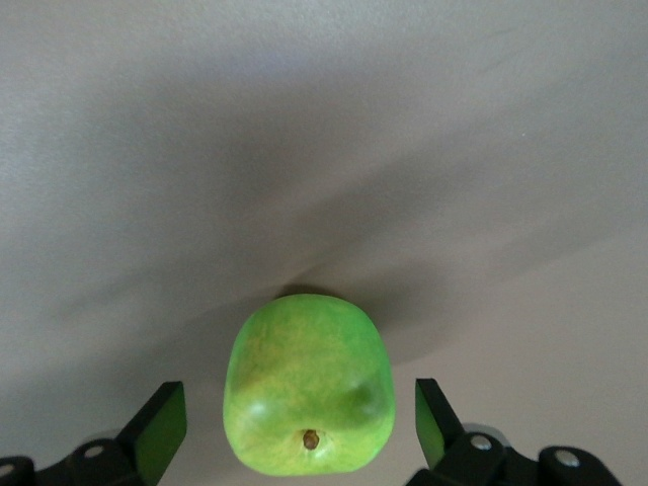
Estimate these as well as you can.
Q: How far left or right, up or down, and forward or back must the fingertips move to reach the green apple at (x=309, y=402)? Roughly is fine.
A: Right: 4 mm; down: 0 mm; back: 12 mm.
